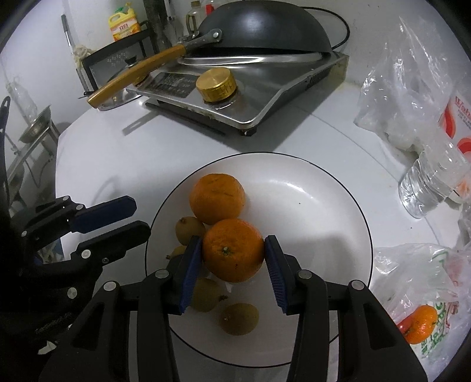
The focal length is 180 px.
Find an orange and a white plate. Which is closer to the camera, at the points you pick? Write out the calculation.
Orange: at (232, 244), depth ≈ 10.5 cm
White plate: at (296, 202), depth ≈ 16.1 cm
Depths: 10.5 < 16.1
Closer: orange
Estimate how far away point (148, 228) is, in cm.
11.2
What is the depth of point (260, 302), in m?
0.119
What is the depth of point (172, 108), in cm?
29.6
